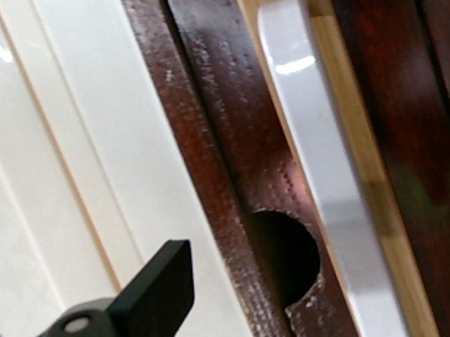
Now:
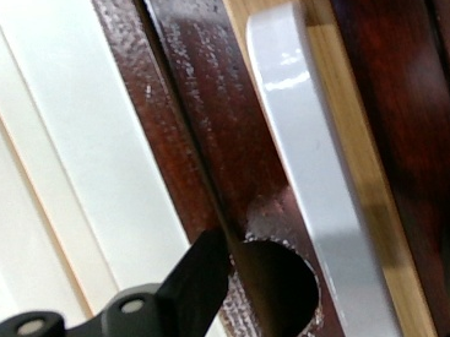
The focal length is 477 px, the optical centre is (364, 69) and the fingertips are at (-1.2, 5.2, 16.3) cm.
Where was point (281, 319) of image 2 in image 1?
[285, 283]
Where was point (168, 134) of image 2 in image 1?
[186, 114]
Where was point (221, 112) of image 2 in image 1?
[233, 94]
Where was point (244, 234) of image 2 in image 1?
[253, 205]
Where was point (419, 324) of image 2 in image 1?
[411, 286]
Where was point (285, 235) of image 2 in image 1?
[289, 206]
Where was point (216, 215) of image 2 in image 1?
[228, 187]
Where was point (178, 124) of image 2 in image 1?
[195, 105]
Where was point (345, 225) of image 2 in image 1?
[346, 197]
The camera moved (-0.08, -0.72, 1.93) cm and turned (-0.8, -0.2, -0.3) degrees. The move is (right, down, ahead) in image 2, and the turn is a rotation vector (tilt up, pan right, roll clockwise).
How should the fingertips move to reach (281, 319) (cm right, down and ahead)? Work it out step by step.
Match in image 1: (285, 283)
Lens distortion: small
With the camera's turn undone = (285, 283) rotated by (0.8, 0.2, 0.3) degrees = (286, 275)
Parallax in y = 275 - 319 = -44 px
Pixels from centre = 275 - 69 = 206 px
Depth = (focal length · move down - pixels from centre · move ahead) / parallax = (477 · (-0.72) - 206 · 1.93) / (-44) = (-343.44 - 397.58) / (-44) = -741.02 / (-44) = 16.8 cm
Right of the camera = (x - centre x) · depth / focal length = (281 - 364) · 16.8 / 477 = -2.9 cm
Down from the camera = (y - centre y) · depth / focal length = (319 - 69) · 16.8 / 477 = 8.8 cm
From the fingertips = (right, down, depth) - fingertips = (-2.9, 8.8, 16.8) - (-1.2, 5.2, 16.3) = (-1.7, 3.6, 0.5) cm
Between the fingers? no
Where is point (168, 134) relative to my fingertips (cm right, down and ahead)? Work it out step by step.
Match in image 1: (186, 114)
Lens distortion: small
With the camera's turn undone = (186, 114) rotated by (0.8, 0.2, 0.3) degrees = (188, 106)
Parallax in y = 106 - 134 = -28 px
Pixels from centre = 106 - 69 = 37 px
Depth = (focal length · move down - pixels from centre · move ahead) / parallax = (477 · (-0.72) - 37 · 1.93) / (-28) = (-343.44 - 71.41) / (-28) = -414.85 / (-28) = 14.8 cm
Right of the camera = (x - centre x) · depth / focal length = (168 - 364) · 14.8 / 477 = -6.1 cm
Down from the camera = (y - centre y) · depth / focal length = (134 - 69) · 14.8 / 477 = 2.0 cm
From the fingertips = (right, down, depth) - fingertips = (-6.1, 2.0, 14.8) - (-1.2, 5.2, 16.3) = (-4.9, -3.2, -1.5) cm
Between the fingers? no
